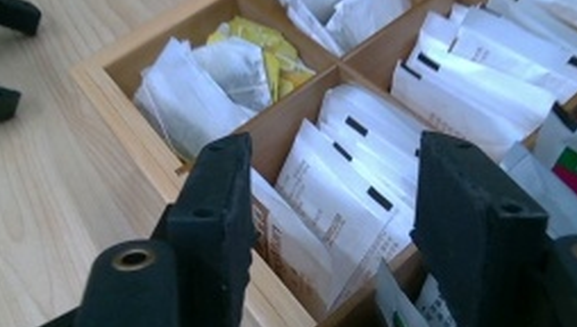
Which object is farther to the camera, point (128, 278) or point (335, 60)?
point (335, 60)

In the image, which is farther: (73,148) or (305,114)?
(73,148)

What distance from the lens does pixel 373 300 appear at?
0.134m

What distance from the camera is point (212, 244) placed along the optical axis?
7.2cm

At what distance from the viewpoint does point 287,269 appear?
0.164m

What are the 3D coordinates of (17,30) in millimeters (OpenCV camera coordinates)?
(-189, -93, 339)

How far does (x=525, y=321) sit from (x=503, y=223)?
0.057 feet

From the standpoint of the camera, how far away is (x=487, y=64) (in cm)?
17.8

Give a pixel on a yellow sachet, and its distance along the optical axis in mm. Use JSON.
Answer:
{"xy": [262, 51], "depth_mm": 198}

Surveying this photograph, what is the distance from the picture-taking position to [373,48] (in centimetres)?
18.7

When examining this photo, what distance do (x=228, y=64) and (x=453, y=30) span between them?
0.090m

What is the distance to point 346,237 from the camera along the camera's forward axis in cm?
16.6

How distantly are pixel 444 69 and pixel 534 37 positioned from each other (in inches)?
1.38

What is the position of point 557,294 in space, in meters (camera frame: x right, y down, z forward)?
(0.035, 0.017, 0.065)

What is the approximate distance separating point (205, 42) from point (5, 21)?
198mm

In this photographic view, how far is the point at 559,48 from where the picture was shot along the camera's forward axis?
0.169 metres

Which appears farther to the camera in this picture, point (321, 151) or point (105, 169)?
point (105, 169)

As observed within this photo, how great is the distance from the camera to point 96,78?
196 mm
